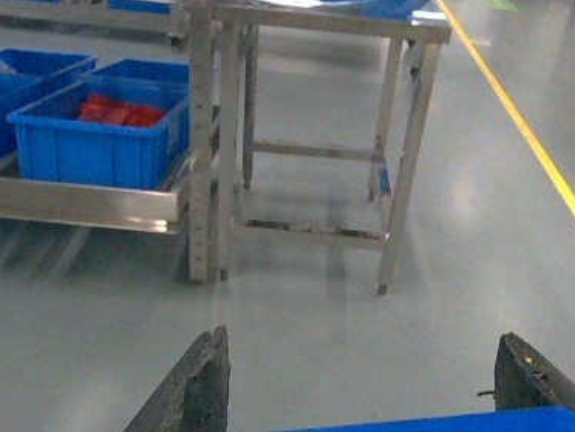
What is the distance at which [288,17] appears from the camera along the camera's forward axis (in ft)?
4.696

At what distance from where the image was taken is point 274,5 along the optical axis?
147.4 cm

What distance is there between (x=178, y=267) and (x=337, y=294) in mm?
478

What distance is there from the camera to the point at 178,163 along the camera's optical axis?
1.675 metres

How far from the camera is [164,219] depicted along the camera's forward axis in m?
1.535

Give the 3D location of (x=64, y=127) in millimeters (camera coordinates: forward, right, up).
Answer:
(1460, -513, 203)

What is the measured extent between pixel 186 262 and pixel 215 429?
1861 millimetres

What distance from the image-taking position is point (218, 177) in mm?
1678

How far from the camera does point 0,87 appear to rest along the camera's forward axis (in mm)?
1857

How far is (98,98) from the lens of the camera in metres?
1.890

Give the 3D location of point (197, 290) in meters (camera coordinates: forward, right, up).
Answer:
(1.788, -0.256, -0.212)

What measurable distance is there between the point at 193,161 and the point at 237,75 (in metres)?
0.243

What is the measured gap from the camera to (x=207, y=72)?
4.813 ft

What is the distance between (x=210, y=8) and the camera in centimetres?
141.2

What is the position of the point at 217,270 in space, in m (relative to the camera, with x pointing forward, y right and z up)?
(1.858, -0.207, -0.161)
